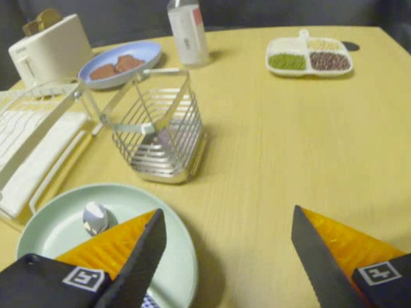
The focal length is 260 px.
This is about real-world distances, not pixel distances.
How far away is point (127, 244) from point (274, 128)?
0.850ft

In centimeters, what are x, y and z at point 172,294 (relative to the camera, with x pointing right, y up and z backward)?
(-3.2, -14.2, -18.9)

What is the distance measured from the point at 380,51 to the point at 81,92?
1.980 ft

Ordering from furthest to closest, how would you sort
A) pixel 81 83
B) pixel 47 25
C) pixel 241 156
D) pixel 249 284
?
pixel 47 25 > pixel 81 83 > pixel 241 156 > pixel 249 284

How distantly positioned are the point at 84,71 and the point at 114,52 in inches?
4.28

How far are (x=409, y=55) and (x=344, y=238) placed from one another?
56.1 cm

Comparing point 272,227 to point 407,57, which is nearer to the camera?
point 272,227

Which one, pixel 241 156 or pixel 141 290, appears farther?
pixel 241 156

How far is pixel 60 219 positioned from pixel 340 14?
2.685 ft

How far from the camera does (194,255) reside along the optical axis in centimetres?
19.1

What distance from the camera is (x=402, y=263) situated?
6.6 centimetres

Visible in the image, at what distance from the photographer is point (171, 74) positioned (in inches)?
10.63

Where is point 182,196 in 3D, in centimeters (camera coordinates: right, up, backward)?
(-2.4, -5.2, -26.9)

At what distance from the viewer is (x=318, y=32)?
53.5cm

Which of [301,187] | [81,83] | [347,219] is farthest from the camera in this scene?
[81,83]

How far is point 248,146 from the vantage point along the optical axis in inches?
11.98

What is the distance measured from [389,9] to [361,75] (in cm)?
38.8

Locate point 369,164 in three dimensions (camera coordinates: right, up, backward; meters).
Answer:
(0.183, -0.020, -0.248)

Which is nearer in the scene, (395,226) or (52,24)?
(395,226)

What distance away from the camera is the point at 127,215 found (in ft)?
0.848

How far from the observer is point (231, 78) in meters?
0.429

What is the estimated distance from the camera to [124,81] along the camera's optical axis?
1.556 feet

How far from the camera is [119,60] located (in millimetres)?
560
